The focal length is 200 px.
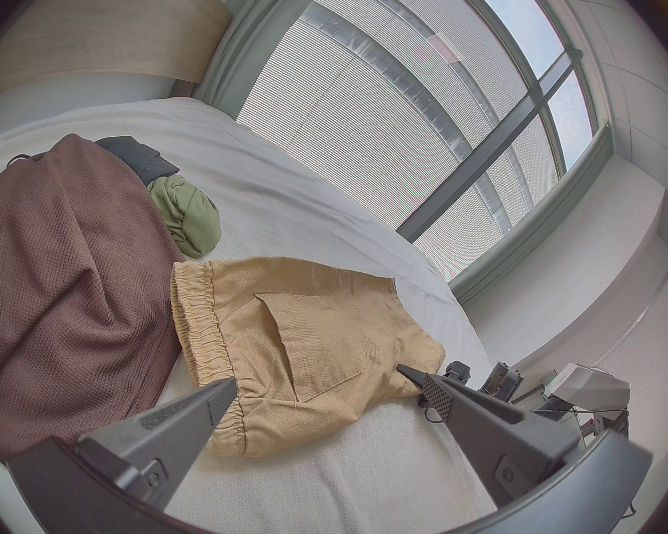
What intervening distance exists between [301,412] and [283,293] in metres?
0.14

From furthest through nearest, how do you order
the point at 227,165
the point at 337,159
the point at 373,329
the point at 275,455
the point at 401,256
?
the point at 337,159
the point at 401,256
the point at 227,165
the point at 373,329
the point at 275,455

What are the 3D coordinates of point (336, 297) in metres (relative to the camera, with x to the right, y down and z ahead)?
(0.004, 0.049, 0.325)

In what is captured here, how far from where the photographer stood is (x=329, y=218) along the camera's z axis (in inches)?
23.48

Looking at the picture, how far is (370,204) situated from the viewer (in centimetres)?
136.5

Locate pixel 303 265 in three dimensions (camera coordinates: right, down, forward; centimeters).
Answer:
(-3.9, -0.2, 25.7)

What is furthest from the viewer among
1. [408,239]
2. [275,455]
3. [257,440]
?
[408,239]

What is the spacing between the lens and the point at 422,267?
1109 mm

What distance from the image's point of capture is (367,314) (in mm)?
368

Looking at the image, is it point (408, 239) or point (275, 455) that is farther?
point (408, 239)

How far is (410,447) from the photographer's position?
0.718 feet

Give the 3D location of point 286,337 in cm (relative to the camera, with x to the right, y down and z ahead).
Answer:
(-4.4, 6.5, 17.7)

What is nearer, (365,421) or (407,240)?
(365,421)

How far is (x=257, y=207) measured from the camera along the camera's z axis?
15.03 inches

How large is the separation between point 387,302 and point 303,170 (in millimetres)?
725

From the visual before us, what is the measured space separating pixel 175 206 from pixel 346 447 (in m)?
0.35

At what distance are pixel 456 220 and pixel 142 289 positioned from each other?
1734mm

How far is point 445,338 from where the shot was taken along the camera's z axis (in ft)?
1.93

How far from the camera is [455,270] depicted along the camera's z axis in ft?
5.58

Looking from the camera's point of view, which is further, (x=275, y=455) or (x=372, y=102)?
(x=372, y=102)

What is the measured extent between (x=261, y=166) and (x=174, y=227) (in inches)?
17.41

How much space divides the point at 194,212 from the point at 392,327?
0.40m

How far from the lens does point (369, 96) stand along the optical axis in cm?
92.8
